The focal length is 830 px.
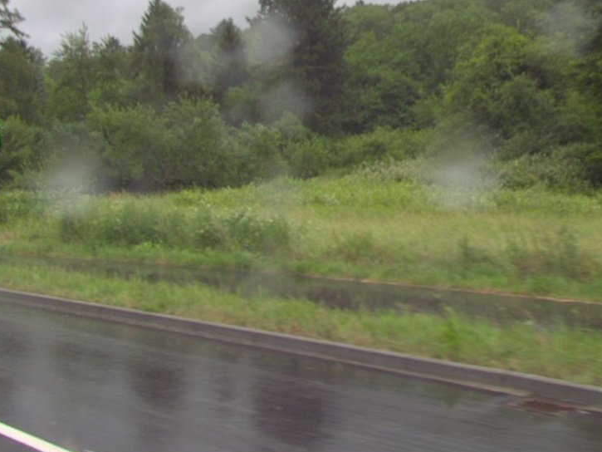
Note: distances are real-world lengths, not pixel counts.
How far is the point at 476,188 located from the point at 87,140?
24.3 metres

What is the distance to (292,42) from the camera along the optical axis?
247ft

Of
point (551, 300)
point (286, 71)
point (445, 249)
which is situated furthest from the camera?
point (286, 71)

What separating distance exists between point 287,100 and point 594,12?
122ft

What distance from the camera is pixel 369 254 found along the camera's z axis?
49.3 ft

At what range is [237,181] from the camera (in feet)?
162

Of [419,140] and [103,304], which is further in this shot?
[419,140]

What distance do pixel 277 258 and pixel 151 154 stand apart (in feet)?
105

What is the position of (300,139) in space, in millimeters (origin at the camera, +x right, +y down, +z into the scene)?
(-104, -6879, 67140)

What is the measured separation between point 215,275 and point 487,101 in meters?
37.1

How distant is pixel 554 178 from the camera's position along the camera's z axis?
42463 mm

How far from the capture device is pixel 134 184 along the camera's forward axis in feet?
176

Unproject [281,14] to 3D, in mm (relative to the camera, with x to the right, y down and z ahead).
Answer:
(-1827, -18819, 74924)

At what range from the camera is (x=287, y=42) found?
74.1 meters

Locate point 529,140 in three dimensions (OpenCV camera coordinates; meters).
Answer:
(12.50, -4.57, 45.60)

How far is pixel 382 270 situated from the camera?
14.0 m

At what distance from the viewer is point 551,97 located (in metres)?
52.6

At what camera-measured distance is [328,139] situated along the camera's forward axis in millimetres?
77703

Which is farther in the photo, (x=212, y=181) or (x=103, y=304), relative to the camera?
(x=212, y=181)

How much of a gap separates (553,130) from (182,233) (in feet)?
115

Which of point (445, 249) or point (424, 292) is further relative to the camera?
point (445, 249)

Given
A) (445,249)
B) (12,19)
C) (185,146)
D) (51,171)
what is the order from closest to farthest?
(445,249), (51,171), (185,146), (12,19)

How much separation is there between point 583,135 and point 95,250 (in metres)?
37.6
